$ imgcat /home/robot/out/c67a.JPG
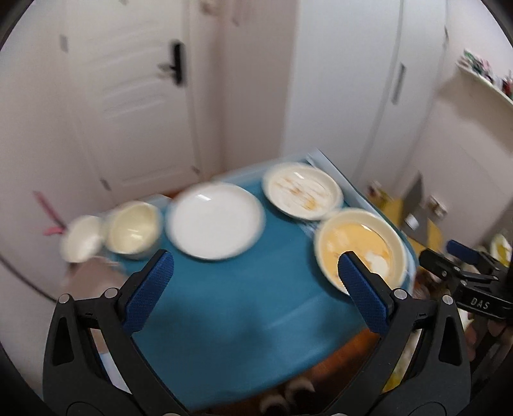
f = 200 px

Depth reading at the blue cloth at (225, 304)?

The blue cloth at (225, 304) sits 285 mm from the camera.

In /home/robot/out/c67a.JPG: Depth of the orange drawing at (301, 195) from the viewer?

Along the camera's viewing axis, the orange drawing at (301, 195) is 454 mm out.

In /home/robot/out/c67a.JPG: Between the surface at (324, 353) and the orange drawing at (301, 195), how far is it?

The orange drawing at (301, 195) and the surface at (324, 353) sit about 342 mm from each other.

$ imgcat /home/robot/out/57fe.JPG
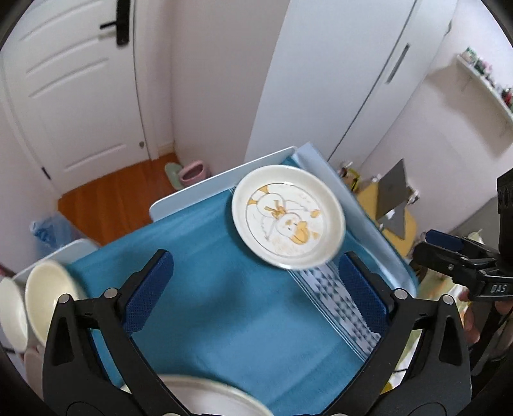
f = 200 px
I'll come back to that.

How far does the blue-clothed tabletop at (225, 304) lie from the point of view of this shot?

From the lens, the blue-clothed tabletop at (225, 304) is about 212 mm away.

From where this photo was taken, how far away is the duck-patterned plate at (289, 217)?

In this image, the depth of the duck-patterned plate at (289, 217) is roughly 288 mm.

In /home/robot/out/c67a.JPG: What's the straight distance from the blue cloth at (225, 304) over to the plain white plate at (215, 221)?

The distance separating the blue cloth at (225, 304) and the plain white plate at (215, 221) is roughly 170 mm.

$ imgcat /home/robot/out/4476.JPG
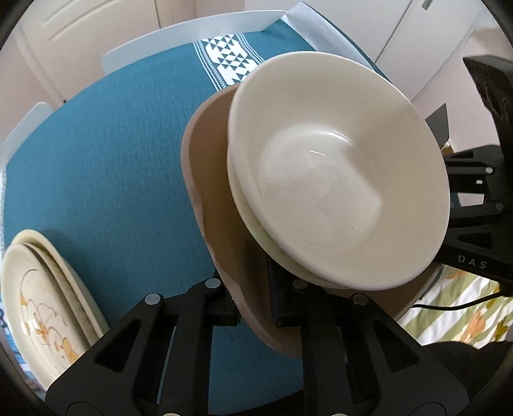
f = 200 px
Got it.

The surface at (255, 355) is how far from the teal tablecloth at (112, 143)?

The direct distance between the teal tablecloth at (112, 143) and the surface at (255, 355) works out to 209 mm.

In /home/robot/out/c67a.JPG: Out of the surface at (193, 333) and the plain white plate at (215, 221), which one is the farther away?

In terms of distance to the camera, between the surface at (193, 333) and the plain white plate at (215, 221) the larger belongs to the plain white plate at (215, 221).

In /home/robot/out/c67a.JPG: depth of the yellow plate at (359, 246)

The depth at the yellow plate at (359, 246) is 353 mm.

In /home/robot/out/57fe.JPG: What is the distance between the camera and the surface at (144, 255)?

Judging by eye, the surface at (144, 255) is 215 mm from the camera.

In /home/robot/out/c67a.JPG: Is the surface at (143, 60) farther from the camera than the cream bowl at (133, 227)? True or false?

true

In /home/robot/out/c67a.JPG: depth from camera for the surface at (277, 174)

Seen from the camera, the surface at (277, 174) lies at a depth of 472 mm.

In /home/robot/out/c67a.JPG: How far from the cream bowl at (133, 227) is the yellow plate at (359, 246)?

The 3D distance between the yellow plate at (359, 246) and the cream bowl at (133, 227) comes to 465 mm.

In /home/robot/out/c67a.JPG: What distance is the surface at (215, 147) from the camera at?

The estimated depth of the surface at (215, 147) from the camera is 1389 mm.

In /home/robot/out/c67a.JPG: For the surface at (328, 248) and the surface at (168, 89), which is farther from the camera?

Ranking the surface at (328, 248) and the surface at (168, 89) by depth, the farther comes out as the surface at (168, 89).

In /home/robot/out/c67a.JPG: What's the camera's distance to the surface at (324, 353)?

Looking through the camera, the surface at (324, 353) is about 229 mm away.

